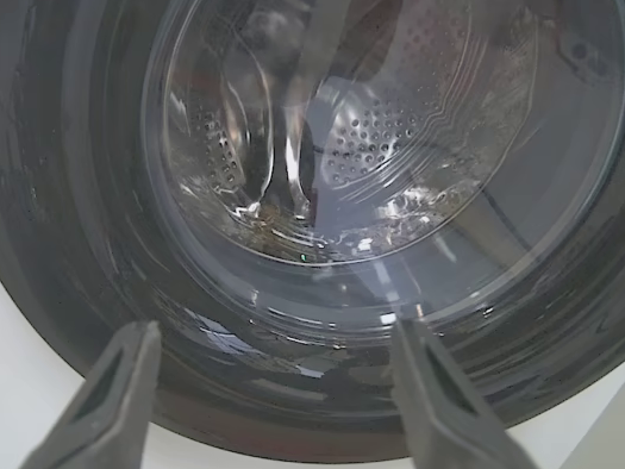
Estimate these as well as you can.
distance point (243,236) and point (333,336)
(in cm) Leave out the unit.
9.6
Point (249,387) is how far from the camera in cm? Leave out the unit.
39.0
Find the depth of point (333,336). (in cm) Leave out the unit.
40.4
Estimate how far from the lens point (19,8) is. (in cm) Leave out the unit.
24.9
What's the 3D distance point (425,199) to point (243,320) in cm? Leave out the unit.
14.9
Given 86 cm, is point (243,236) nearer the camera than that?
yes
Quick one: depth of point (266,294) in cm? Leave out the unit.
38.6
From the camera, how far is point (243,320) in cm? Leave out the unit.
37.9
